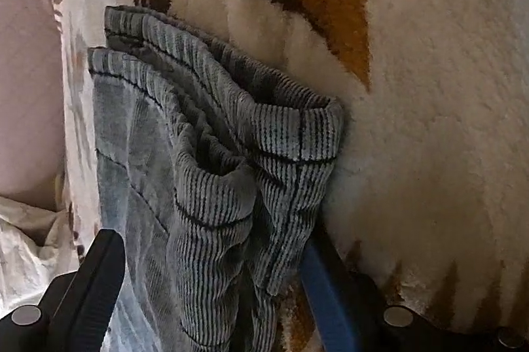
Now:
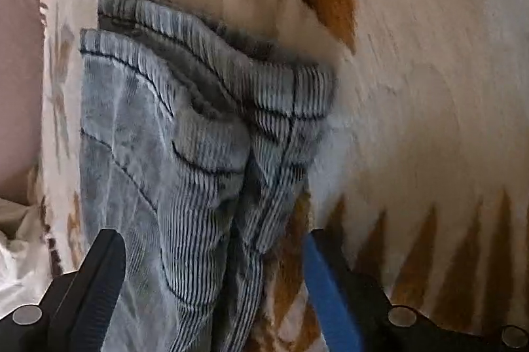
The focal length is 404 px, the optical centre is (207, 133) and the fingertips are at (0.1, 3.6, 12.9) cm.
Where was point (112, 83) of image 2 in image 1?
[123, 103]
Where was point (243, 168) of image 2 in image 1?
[250, 213]
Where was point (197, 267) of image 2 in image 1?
[206, 313]
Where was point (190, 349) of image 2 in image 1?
out of view
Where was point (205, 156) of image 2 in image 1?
[205, 212]
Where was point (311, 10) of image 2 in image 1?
[322, 39]
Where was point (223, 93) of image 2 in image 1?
[229, 131]
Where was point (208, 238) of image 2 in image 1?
[215, 286]
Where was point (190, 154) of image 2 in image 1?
[190, 209]
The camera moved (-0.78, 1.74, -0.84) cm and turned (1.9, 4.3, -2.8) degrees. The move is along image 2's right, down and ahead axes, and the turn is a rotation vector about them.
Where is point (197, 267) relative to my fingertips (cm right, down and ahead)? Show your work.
Same point in image 1: (206, 313)
Lens distortion: too large to triangulate
Depth by eye ≈ 12.9 cm
Right of the camera = (x − centre x) × depth ÷ focal length = (197 − 207) × 12.9 ÷ 404 = -0.3 cm
Down from the camera = (y − centre y) × depth ÷ focal length = (267 − 133) × 12.9 ÷ 404 = 4.3 cm
Offset = (right, down, depth) − fingertips = (-0.3, 4.3, 12.9) − (0.1, 3.6, 12.9) = (-0.4, 0.7, 0.0) cm
Would the fingertips close on that exact spot? yes
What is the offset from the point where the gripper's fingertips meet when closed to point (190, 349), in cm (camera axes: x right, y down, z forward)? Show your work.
Same point in image 1: out of view, so can't triangulate
Depth by eye ≈ 14.4 cm
Right of the camera ≈ -0.7 cm
Down from the camera ≈ 8.6 cm
Offset = (right, down, depth) − fingertips = (-0.7, 8.6, 14.4) − (0.1, 3.6, 12.9) = (-0.8, 5.0, 1.5) cm
Would the fingertips close on that exact spot? no
